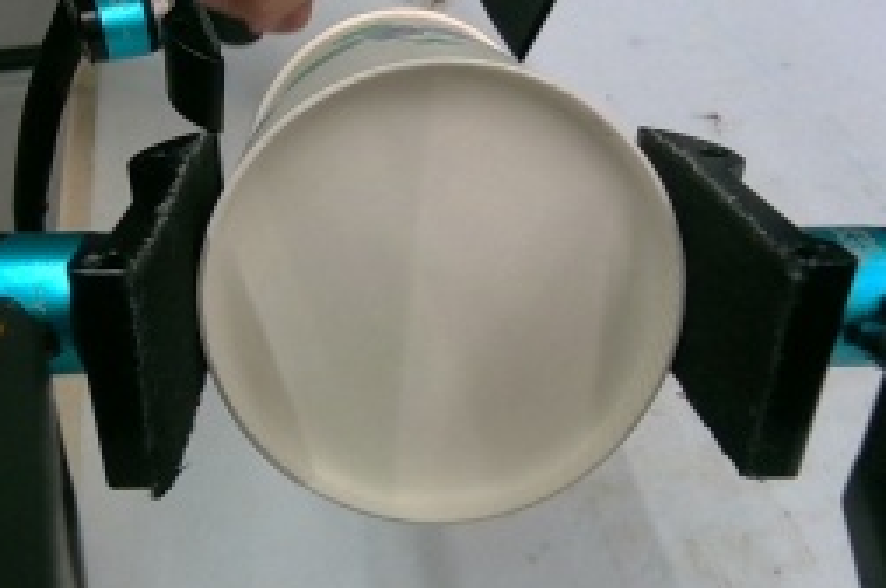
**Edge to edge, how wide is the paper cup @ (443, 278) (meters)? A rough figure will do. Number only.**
0.05

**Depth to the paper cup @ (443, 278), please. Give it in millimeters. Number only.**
84

